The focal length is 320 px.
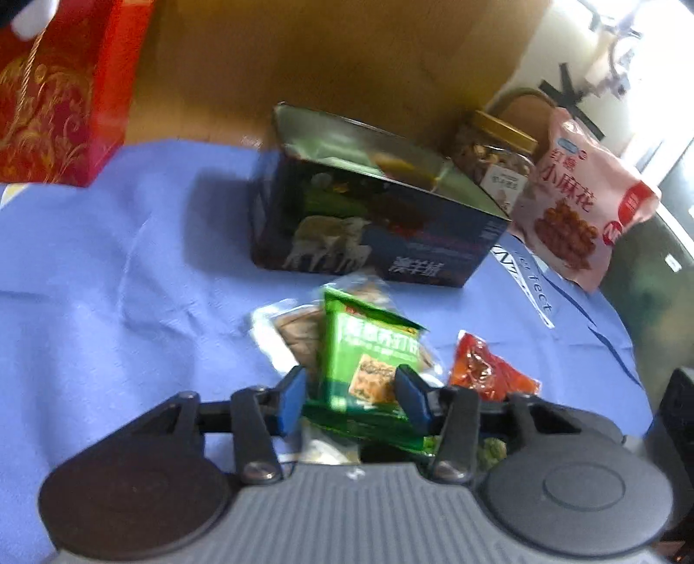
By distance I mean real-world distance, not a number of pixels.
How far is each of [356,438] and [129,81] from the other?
331 mm

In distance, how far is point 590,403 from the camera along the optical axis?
0.266 metres

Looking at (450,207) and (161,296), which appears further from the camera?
(450,207)

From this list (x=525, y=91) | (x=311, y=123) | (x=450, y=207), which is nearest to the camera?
(x=450, y=207)

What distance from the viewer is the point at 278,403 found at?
0.317 feet

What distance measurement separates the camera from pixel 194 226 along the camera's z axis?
0.663 ft

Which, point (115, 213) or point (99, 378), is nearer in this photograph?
point (99, 378)

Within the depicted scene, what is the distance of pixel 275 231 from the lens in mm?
190

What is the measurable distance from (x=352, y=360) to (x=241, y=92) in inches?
11.86

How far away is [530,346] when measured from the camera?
27.3 centimetres

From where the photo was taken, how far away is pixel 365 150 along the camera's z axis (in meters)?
0.294

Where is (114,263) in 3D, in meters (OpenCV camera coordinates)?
(-0.142, -0.021, 0.152)

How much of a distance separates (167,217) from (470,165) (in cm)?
31.9

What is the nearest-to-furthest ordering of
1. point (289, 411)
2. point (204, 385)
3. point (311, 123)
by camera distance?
point (289, 411) < point (204, 385) < point (311, 123)

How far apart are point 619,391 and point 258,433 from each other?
0.462m

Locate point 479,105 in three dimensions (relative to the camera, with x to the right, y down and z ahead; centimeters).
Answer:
(16.2, -25.2, 34.5)

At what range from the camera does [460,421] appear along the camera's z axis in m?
0.079

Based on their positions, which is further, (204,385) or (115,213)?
(115,213)

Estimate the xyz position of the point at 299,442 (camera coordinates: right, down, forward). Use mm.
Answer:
(-25, 65, 134)

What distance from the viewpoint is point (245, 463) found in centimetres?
6.1

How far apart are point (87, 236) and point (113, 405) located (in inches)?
4.59

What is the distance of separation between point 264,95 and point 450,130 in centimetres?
24.0

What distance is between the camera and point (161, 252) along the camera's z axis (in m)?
0.172
